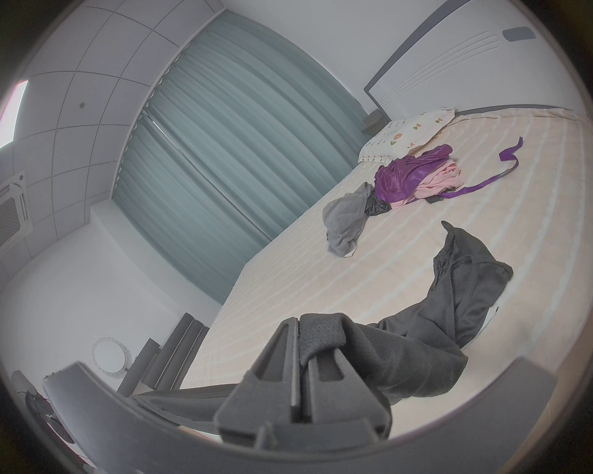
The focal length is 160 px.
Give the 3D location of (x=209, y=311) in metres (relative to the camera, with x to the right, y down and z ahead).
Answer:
(-1.417, 1.218, 2.290)

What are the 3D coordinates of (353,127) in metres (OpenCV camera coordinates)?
(0.579, -1.105, 1.369)

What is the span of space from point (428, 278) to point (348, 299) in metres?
0.186

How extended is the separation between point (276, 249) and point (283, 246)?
10.8 cm

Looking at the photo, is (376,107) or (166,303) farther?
(166,303)

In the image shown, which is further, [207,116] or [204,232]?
[204,232]

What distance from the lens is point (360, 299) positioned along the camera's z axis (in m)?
0.331

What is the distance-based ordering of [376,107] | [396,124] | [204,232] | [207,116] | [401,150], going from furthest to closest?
1. [204,232]
2. [207,116]
3. [376,107]
4. [396,124]
5. [401,150]

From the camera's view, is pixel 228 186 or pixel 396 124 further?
pixel 228 186

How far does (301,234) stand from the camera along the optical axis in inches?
39.35

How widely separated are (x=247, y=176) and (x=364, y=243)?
1480 millimetres

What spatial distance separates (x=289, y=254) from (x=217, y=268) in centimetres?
169.3

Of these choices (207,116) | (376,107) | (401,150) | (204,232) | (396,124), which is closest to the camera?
(401,150)

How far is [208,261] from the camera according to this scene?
6.874 ft

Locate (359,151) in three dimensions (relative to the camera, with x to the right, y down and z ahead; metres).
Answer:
(0.651, -0.892, 1.468)

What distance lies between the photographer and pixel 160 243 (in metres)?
2.046

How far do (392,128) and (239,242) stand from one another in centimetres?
190.7

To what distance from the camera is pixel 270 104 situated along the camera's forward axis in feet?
4.155

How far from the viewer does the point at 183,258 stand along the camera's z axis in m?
2.125

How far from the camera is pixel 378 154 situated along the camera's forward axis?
32.60 inches

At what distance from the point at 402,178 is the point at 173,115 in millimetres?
2313

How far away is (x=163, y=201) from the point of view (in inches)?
68.45

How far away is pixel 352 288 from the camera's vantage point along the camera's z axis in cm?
37.5
